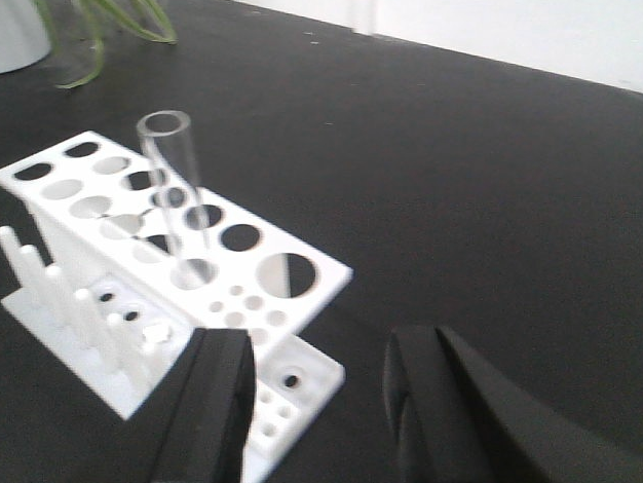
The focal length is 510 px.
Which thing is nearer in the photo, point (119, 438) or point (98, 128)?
point (119, 438)

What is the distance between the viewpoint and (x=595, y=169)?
0.497 metres

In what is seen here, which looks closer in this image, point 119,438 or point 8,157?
point 119,438

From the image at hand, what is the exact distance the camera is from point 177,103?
0.598 m

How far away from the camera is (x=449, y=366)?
9.9 cm

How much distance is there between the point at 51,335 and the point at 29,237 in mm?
120

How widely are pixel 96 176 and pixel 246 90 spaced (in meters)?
0.342

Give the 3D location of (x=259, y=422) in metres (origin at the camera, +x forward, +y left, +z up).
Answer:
(0.285, 0.034, -0.101)

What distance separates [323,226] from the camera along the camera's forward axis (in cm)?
43.1

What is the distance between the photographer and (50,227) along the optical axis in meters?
0.320

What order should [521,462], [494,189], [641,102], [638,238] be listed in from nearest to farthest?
[521,462], [638,238], [494,189], [641,102]

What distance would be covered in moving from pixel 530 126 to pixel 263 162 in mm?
297

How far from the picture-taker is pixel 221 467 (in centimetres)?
7.4

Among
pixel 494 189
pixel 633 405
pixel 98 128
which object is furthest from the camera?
pixel 98 128

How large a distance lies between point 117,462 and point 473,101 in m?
0.605

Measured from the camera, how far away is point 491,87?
2.073ft

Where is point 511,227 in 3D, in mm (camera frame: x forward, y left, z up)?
(430, -160, 12)

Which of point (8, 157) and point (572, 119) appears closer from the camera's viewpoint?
point (8, 157)

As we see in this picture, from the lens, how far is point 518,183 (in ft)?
1.572

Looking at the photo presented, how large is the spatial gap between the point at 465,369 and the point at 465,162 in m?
0.442

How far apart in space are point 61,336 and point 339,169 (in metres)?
0.281

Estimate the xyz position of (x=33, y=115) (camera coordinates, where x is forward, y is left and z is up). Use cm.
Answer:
(57.2, 32.6, 14.3)

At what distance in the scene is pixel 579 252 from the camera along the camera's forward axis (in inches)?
16.06
